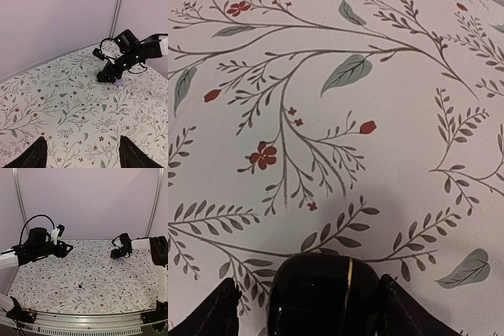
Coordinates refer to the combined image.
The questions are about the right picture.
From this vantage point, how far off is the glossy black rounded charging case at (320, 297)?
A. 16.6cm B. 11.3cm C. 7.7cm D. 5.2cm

C. 7.7cm

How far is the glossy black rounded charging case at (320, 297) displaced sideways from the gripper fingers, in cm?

0.5cm to the right

